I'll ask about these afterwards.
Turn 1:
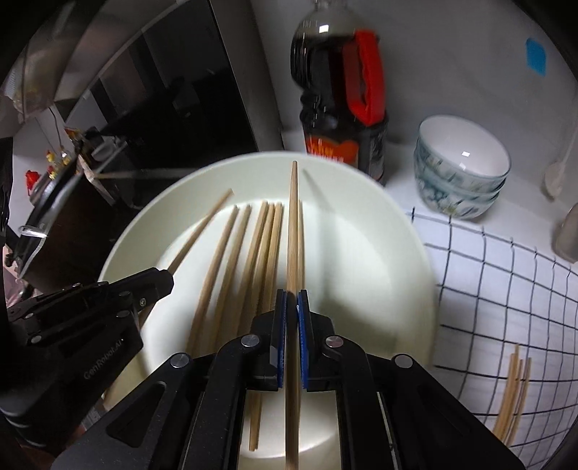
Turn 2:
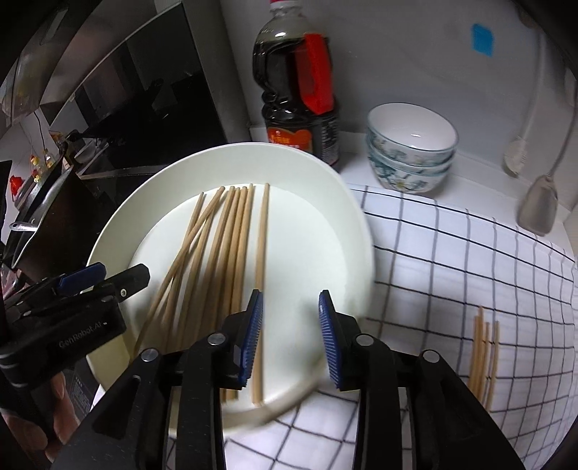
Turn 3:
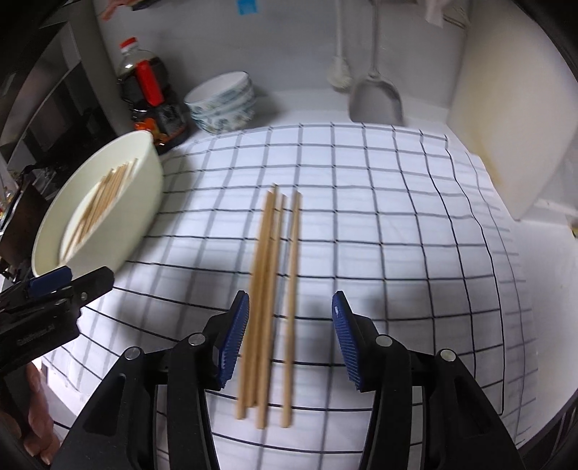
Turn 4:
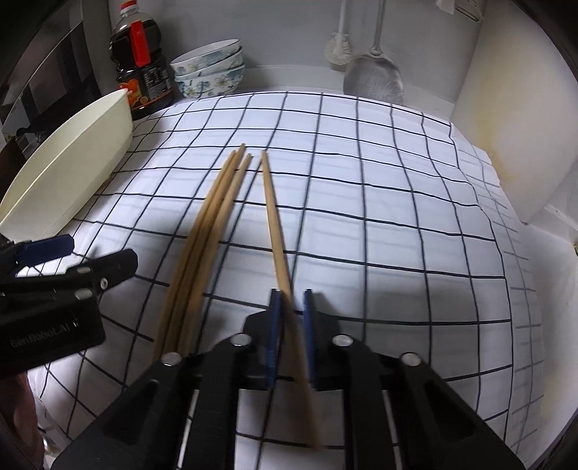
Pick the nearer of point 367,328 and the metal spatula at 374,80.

point 367,328

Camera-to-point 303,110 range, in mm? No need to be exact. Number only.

243

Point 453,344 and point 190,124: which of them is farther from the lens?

point 190,124

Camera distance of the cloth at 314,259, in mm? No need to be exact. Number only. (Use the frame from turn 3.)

214

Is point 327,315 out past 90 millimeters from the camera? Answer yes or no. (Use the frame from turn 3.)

yes

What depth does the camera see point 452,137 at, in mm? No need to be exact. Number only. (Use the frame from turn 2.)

185

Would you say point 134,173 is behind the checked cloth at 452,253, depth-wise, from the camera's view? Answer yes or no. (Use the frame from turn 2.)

yes

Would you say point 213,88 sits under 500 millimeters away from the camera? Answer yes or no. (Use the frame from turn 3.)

yes

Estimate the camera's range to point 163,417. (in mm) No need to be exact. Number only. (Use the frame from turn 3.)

136

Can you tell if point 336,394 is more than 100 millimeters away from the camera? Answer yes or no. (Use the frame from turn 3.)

yes

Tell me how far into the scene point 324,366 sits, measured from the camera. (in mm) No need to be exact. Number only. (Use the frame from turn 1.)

70

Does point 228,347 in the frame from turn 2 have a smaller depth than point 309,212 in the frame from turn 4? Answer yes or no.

yes

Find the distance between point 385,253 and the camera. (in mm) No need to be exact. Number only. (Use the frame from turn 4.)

150

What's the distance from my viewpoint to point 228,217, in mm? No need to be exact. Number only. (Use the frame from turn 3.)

254

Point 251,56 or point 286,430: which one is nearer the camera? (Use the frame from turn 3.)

point 286,430

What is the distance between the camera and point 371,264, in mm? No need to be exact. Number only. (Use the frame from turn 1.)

190

